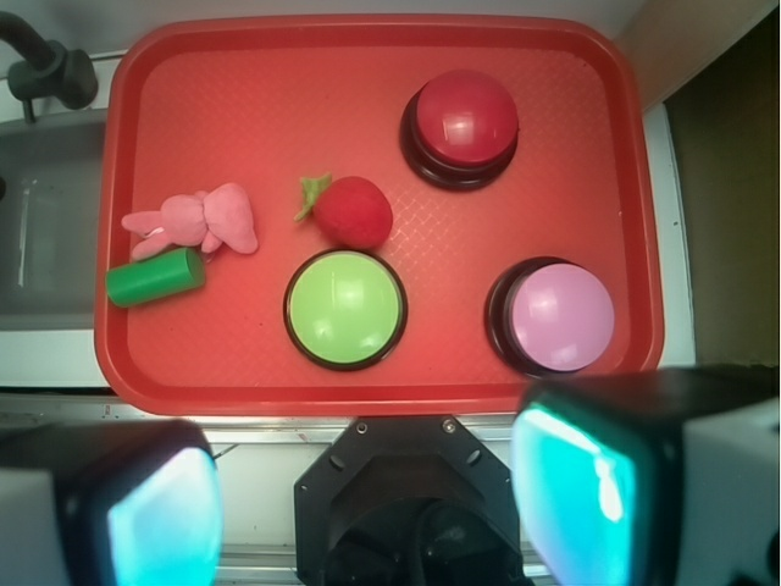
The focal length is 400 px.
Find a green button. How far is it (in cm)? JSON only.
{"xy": [344, 307], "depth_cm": 26.2}
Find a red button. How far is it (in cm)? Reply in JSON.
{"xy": [466, 119], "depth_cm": 26.7}
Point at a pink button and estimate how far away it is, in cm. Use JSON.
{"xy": [560, 316], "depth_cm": 26.0}
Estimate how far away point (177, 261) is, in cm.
27.2
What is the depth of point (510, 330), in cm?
26.4
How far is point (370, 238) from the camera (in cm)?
26.6
